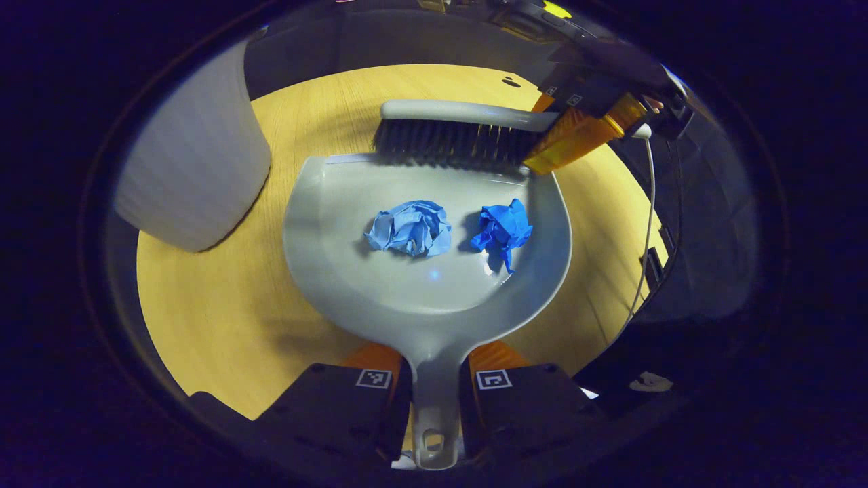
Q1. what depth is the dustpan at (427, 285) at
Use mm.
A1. From the lens, the dustpan at (427, 285) is about 150 mm away.

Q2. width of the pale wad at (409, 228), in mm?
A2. The pale wad at (409, 228) measures 60 mm across.

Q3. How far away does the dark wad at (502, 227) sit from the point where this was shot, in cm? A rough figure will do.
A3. The dark wad at (502, 227) is at a depth of 15 cm.

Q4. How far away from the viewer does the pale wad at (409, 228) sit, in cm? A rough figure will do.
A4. Along the camera's viewing axis, the pale wad at (409, 228) is 15 cm out.

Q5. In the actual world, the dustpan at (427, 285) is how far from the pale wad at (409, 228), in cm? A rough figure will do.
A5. The estimated distance from the pale wad at (409, 228) to the dustpan at (427, 285) is 5 cm.

